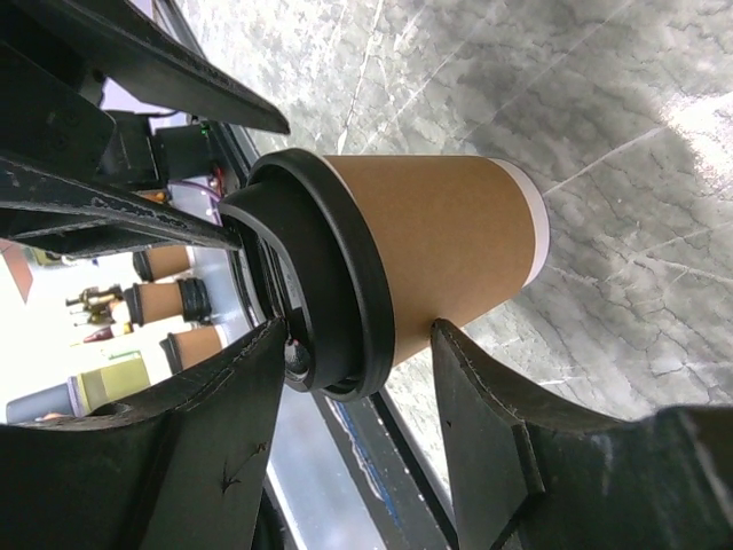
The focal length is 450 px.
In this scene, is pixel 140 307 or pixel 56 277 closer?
pixel 140 307

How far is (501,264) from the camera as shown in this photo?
0.159m

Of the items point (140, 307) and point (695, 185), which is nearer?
point (695, 185)

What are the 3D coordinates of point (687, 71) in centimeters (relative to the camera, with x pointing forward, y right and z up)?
(12.8, 9.0, 5.7)

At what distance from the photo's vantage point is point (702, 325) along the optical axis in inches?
5.54

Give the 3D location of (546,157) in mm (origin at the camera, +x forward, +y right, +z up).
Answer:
(173, 66, 44)

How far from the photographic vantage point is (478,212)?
0.153 meters

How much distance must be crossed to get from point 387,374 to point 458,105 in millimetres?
132

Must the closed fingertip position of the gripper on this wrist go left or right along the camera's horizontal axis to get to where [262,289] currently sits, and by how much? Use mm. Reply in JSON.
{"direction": "left", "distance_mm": 36}

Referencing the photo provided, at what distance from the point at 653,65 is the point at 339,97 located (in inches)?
7.77

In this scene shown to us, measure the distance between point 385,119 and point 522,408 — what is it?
0.211 meters

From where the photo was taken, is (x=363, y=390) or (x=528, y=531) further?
(x=363, y=390)

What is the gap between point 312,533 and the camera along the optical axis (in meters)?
0.645

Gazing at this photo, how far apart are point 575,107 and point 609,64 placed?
0.056ft

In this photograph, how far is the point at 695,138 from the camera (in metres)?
0.130

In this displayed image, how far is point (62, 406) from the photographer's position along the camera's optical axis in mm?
2100

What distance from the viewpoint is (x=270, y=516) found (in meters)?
0.986

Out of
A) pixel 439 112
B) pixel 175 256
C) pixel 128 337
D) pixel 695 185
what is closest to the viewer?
pixel 695 185

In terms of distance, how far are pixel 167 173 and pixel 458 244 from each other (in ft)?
1.543

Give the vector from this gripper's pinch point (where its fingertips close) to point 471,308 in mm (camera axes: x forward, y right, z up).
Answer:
(7, 39, 6)

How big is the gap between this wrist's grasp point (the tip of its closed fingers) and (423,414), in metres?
0.174

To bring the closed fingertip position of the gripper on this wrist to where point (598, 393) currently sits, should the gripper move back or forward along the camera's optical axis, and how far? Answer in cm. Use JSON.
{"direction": "forward", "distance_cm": 3.1}

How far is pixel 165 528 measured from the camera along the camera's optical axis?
0.069 meters

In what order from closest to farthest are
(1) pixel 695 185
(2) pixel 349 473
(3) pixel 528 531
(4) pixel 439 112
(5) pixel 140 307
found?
(3) pixel 528 531 → (1) pixel 695 185 → (4) pixel 439 112 → (2) pixel 349 473 → (5) pixel 140 307

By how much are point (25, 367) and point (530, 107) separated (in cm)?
301.3

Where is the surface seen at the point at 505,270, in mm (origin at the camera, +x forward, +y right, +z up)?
(163, 47, 1)

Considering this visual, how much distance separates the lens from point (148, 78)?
0.154 metres
